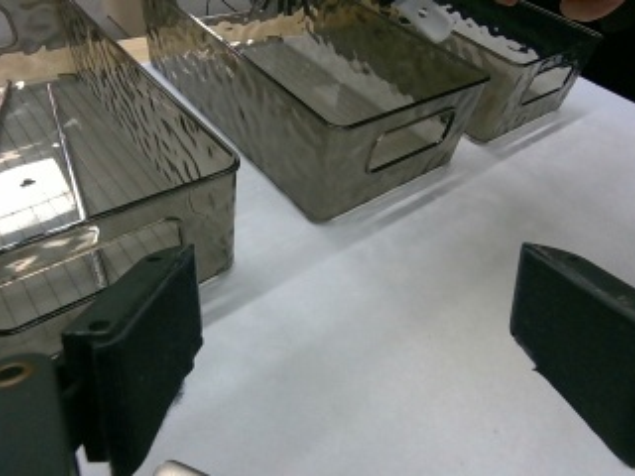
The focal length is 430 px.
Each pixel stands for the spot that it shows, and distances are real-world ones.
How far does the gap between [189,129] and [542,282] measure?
0.196 meters

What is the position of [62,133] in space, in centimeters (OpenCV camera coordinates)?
(-18.6, -7.6, 31.5)

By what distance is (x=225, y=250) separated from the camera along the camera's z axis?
0.238 meters

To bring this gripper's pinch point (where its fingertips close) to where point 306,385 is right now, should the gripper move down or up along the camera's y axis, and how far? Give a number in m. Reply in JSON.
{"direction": "down", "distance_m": 0.065}

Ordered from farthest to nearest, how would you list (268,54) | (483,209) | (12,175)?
(268,54)
(483,209)
(12,175)

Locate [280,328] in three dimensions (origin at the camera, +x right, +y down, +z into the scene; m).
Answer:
(-0.020, 0.049, 0.233)

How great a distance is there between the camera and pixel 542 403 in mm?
223

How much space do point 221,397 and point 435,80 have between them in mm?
282

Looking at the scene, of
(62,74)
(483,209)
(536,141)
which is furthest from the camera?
(536,141)

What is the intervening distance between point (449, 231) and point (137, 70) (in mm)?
227

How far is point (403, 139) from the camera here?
1.213ft

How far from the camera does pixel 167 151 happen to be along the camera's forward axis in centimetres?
27.0

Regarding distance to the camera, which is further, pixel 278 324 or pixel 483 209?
pixel 483 209

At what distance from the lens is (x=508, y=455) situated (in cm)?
20.2

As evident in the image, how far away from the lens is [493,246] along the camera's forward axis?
0.300 m

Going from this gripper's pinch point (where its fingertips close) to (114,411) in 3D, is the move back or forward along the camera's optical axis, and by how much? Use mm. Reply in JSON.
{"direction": "back", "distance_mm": 47}

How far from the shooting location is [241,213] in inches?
11.33

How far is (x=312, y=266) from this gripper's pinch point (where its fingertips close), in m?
0.153

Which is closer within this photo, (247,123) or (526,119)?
(247,123)

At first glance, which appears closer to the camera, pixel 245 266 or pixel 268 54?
pixel 245 266

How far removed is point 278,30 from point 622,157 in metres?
0.375

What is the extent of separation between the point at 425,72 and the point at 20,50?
0.321 metres

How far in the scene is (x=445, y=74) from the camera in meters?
0.333

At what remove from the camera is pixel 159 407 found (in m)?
0.079

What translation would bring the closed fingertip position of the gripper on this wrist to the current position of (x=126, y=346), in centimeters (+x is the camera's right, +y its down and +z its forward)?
(-4.1, 0.9, -4.7)

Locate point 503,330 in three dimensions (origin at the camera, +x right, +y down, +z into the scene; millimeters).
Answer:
(110, 55, 252)

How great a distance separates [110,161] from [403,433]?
0.840ft
